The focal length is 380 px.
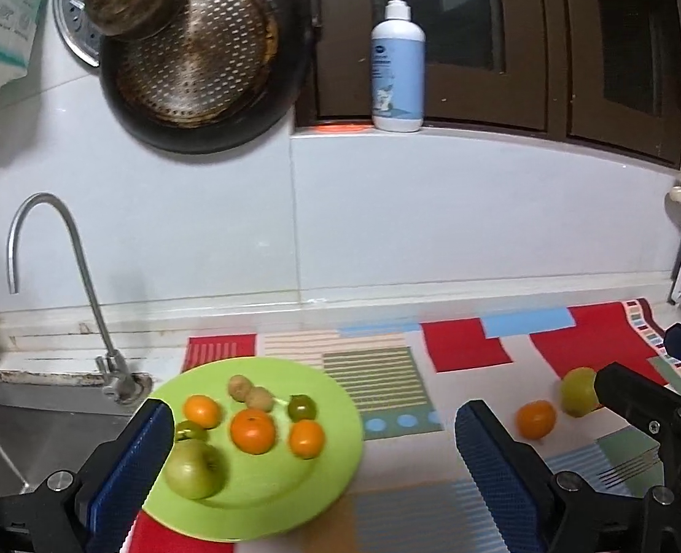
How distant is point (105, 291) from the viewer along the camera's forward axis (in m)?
0.42

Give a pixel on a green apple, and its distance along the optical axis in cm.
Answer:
(194, 469), 23.6 cm

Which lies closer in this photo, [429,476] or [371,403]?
[429,476]

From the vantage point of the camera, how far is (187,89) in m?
0.31

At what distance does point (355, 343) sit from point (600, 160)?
433 millimetres

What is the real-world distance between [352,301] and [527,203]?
265 millimetres

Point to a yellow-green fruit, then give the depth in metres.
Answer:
(577,390), 0.316 metres

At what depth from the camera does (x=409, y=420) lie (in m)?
0.34

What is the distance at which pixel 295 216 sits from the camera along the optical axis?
1.378 feet

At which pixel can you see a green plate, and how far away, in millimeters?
(319, 471), 275 millimeters

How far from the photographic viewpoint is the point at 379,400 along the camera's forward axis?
36.8 cm

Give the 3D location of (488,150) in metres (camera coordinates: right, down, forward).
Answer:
(0.178, -0.152, 0.409)

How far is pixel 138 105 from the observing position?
1.005 ft

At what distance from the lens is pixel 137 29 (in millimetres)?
253

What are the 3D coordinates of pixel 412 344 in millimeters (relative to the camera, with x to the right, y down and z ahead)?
(88, 82, 446)

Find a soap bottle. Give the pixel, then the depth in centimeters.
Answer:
(397,61), 36.1 centimeters

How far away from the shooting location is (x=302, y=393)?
0.36 m

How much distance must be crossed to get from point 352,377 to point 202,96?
0.33m

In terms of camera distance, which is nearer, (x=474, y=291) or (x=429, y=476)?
(x=429, y=476)

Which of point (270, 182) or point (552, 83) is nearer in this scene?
point (270, 182)

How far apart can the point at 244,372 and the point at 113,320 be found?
209 mm
